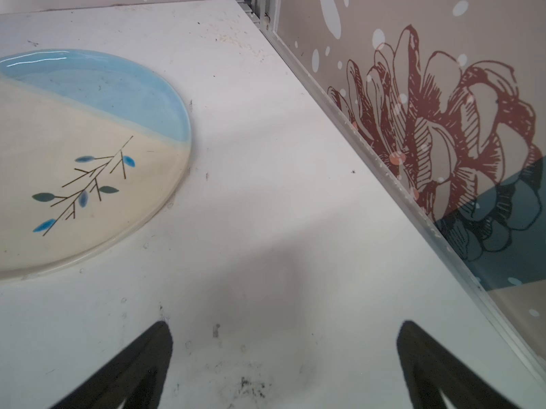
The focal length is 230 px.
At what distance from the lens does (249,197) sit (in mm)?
207

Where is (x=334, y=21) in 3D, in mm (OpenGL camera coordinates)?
(88, 245, -323)

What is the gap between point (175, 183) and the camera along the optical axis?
0.19 metres

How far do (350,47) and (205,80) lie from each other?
205mm

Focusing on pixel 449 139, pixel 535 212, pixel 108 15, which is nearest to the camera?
pixel 535 212

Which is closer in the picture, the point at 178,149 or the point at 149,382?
the point at 149,382

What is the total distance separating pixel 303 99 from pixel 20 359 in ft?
1.00

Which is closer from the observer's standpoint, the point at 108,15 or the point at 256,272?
the point at 256,272

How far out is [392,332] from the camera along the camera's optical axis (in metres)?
0.17

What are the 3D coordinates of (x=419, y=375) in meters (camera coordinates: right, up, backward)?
(0.052, -0.057, -0.080)

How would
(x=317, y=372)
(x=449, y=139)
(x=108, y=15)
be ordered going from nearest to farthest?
1. (x=317, y=372)
2. (x=449, y=139)
3. (x=108, y=15)

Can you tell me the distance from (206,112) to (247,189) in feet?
0.32

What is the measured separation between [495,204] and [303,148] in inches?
8.03

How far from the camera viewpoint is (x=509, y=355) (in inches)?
6.91

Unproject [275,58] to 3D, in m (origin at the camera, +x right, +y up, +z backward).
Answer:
(0.005, 0.184, -0.309)

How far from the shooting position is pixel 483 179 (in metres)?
0.23

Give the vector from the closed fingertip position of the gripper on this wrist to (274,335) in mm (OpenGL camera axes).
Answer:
(-4, -35, -65)

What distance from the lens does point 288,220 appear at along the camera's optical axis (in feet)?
0.66

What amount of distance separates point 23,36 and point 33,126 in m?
0.14

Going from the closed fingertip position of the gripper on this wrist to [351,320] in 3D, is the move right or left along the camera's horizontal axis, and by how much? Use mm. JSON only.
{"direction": "right", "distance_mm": 55}

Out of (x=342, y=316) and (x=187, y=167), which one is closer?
(x=342, y=316)

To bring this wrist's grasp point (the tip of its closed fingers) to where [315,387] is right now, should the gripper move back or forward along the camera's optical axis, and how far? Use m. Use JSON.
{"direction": "forward", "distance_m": 0.055}

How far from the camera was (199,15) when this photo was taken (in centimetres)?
32.9

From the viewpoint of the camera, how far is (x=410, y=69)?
0.25m

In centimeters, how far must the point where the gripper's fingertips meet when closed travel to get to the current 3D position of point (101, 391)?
6.0

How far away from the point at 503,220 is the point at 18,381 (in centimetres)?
39.3

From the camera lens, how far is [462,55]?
207 millimetres
